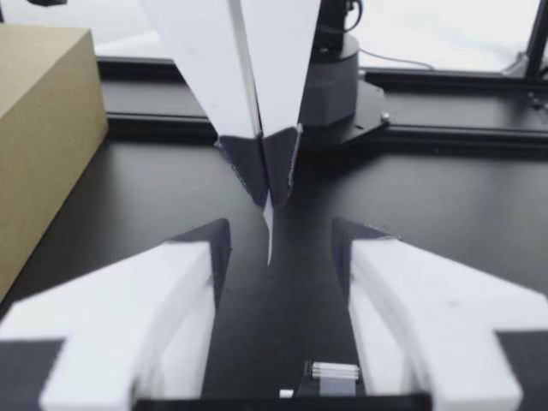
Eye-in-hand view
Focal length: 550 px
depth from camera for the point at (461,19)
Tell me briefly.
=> Measured from the camera, the point at (461,19) is 848 millimetres away.
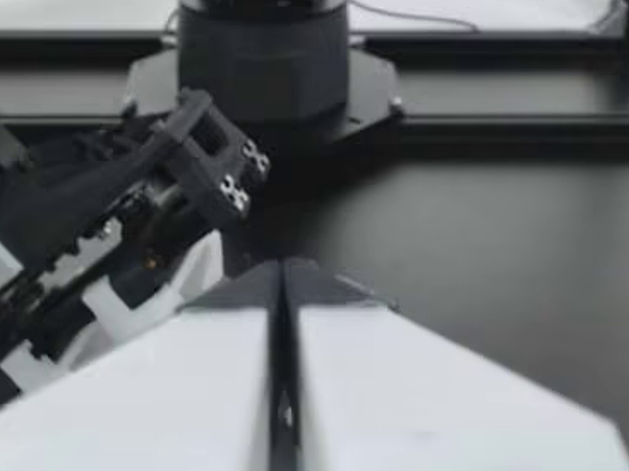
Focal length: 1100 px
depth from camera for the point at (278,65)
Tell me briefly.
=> Measured from the camera, the point at (278,65) is 735 millimetres away.
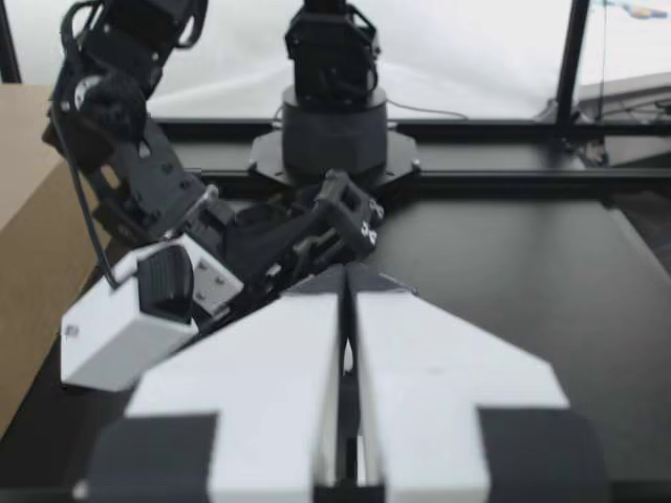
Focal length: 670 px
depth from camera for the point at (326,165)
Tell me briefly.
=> Measured from the camera, the point at (326,165) is 747 millimetres away.
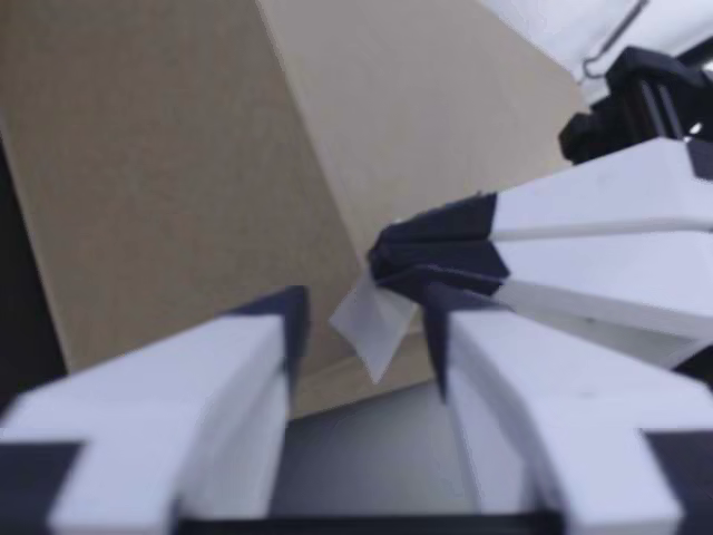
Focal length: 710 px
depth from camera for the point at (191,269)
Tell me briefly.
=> Measured from the camera, the point at (191,269) is 199 millimetres away.
